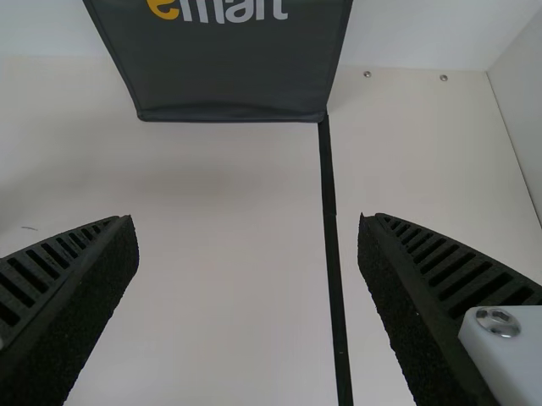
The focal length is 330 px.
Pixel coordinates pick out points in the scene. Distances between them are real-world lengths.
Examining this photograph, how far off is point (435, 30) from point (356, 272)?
1.361 feet

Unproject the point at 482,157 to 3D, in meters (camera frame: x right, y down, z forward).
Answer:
(0.337, -0.072, 0.527)

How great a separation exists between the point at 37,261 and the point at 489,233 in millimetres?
536

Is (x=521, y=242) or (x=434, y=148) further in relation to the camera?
(x=434, y=148)

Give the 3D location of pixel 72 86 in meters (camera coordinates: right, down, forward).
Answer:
(-0.331, -0.193, 0.547)

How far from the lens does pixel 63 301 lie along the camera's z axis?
0.241 feet

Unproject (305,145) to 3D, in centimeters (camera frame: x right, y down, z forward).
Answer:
(5.2, -9.0, 51.9)

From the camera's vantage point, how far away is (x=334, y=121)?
54.2cm

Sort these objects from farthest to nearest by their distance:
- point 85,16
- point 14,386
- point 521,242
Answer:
1. point 85,16
2. point 521,242
3. point 14,386

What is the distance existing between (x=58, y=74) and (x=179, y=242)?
1.239 feet

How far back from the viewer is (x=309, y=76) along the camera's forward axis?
0.45 m

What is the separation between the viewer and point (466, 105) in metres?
0.57

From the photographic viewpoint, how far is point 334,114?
54.8 centimetres

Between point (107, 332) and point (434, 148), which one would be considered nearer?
point (107, 332)

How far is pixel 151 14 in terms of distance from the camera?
0.36 meters

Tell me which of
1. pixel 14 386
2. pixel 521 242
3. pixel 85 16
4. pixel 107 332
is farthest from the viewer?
pixel 85 16

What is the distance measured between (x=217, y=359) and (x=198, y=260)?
0.12m

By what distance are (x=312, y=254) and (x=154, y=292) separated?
0.679 ft

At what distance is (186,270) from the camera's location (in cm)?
42.7

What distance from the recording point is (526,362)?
0.05 m

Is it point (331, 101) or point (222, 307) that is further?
point (331, 101)

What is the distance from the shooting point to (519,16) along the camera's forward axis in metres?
0.51

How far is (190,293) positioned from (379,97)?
438mm
